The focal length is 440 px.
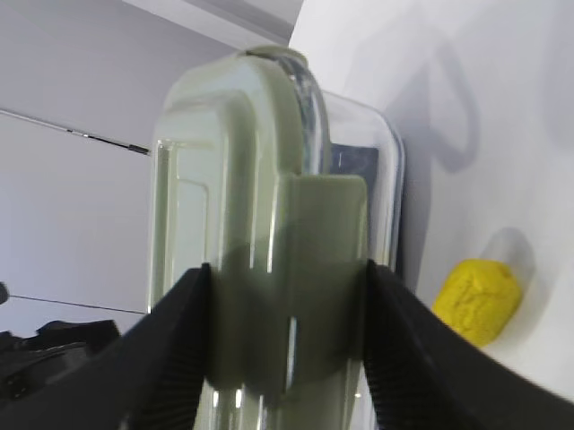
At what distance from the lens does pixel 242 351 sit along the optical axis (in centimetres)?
11.6

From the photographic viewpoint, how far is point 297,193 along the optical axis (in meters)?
0.107

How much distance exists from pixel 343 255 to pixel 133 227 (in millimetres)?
1123

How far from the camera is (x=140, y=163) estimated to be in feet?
3.743

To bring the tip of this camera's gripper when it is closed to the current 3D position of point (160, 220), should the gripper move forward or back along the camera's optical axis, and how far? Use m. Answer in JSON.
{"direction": "forward", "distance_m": 0.051}

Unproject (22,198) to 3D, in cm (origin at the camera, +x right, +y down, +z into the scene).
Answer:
(-63.0, -0.1, 105.1)

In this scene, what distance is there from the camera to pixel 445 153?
40.1cm

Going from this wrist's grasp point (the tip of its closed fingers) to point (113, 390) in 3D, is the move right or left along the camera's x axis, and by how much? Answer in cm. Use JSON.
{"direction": "left", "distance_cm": 2.4}

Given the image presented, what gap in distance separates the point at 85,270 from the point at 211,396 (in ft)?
3.679

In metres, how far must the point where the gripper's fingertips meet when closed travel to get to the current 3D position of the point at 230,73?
0.066

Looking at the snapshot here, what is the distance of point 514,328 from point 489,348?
0.080ft

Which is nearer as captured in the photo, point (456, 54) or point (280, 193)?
point (280, 193)

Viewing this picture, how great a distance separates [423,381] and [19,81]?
118.3cm

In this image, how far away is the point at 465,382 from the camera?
67 millimetres

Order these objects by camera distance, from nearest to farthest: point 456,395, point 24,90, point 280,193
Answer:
point 456,395
point 280,193
point 24,90

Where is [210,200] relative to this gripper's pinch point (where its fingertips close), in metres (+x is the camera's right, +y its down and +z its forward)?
(-0.023, -0.025, 0.012)

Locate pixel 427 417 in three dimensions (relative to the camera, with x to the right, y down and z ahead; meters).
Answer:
(0.021, 0.033, 0.067)

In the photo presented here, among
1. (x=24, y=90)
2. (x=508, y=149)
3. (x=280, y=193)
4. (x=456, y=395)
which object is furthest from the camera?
(x=24, y=90)

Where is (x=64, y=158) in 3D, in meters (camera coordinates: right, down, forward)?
(-0.544, -0.098, 1.072)

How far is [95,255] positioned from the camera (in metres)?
1.126

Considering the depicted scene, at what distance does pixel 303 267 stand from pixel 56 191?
1123mm

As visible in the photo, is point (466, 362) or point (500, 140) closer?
point (466, 362)

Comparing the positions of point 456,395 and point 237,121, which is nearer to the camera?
point 456,395

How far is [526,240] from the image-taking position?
0.313 m

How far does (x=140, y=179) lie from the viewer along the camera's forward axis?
114.7 cm

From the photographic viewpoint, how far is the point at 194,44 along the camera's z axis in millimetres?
1177

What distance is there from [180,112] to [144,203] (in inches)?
41.79
